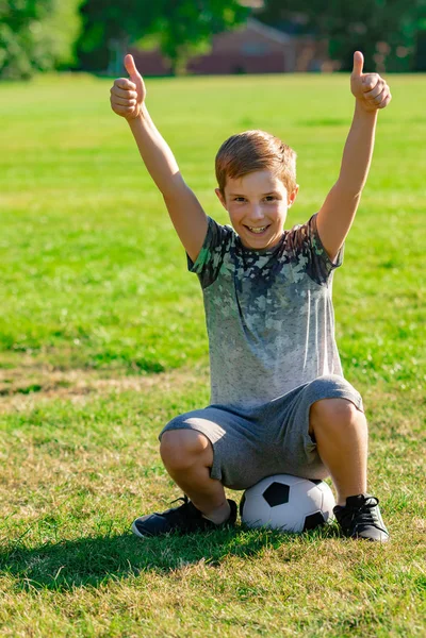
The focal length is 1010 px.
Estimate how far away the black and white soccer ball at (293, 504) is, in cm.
392.0
